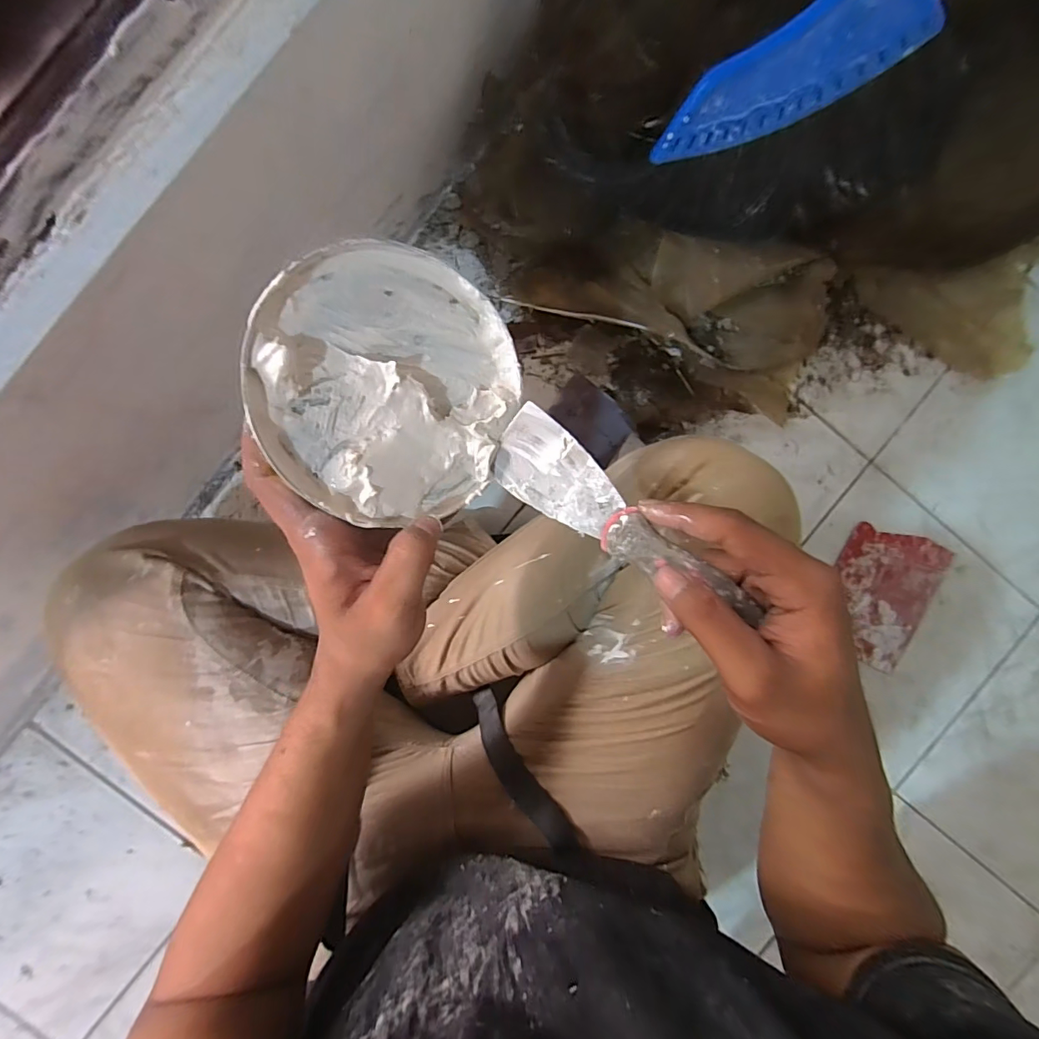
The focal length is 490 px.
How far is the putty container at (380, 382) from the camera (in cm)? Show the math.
Edges: (380, 241), (380, 527)
Physical size across the line of sight ~ 16.0 cm
Apparent size = 527 - 241 = 286 px
Depth = focal length * physical size / apparent size = 490 * 16.0 / 286 = 27.4 cm
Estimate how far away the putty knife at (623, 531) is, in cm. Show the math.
Edges: (509, 423), (757, 627)
Physical size across the line of sight ~ 18.3 cm
Apparent size = sqrt((757 - 509)**2 + (627 - 423)**2) = 321 px
Depth = focal length * physical size / apparent size = 490 * 18.3 / 321 = 27.9 cm
